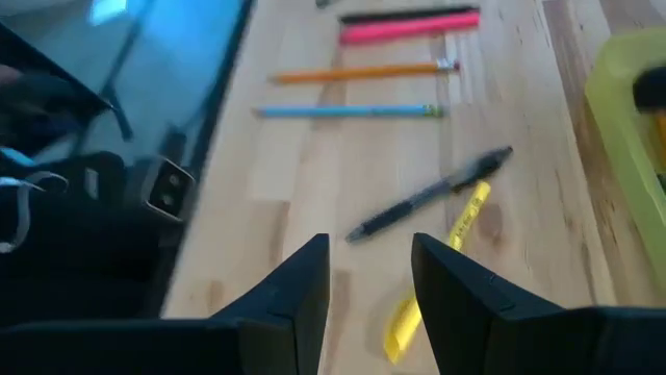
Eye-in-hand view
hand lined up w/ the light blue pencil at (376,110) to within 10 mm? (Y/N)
N

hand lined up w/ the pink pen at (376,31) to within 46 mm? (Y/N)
N

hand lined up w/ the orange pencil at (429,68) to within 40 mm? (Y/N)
N

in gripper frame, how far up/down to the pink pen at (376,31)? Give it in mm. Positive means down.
-84

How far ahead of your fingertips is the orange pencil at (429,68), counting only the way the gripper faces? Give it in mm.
233

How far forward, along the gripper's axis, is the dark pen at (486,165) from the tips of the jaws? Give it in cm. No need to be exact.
15

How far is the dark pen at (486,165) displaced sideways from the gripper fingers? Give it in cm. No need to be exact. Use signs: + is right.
10

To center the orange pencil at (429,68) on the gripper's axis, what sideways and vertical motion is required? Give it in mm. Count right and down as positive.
71, -50

